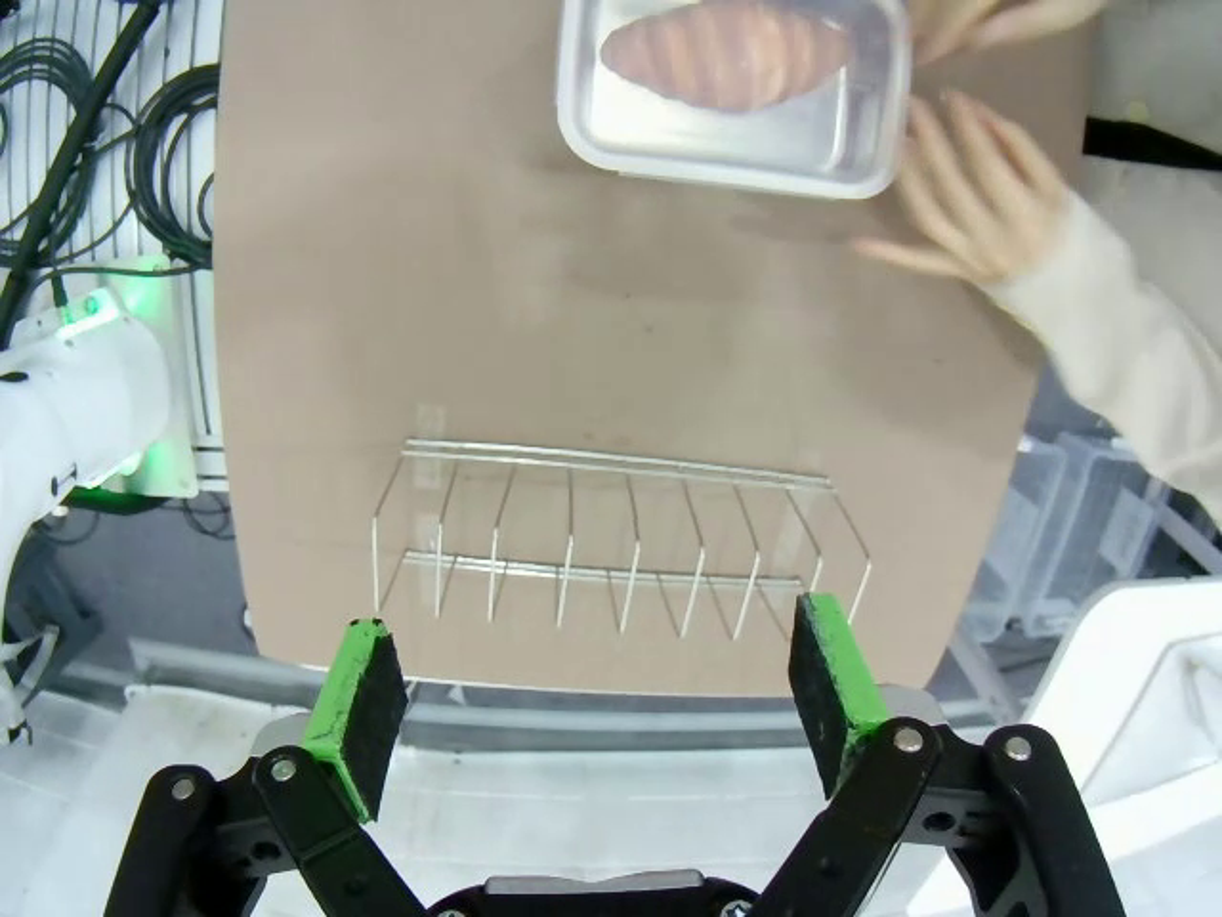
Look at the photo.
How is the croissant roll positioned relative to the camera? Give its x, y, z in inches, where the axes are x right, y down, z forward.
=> (2.4, -8.9, 13.0)
